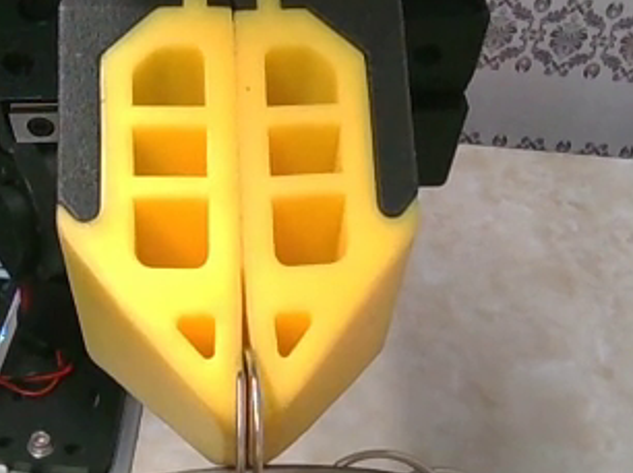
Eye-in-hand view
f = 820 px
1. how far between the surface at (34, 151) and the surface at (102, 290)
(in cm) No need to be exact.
9
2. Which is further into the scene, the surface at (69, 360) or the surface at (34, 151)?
surface at (69, 360)
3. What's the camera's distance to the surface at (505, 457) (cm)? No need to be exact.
45
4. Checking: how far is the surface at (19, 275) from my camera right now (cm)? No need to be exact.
38
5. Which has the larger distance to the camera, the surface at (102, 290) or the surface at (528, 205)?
surface at (528, 205)
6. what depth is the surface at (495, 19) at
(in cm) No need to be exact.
70
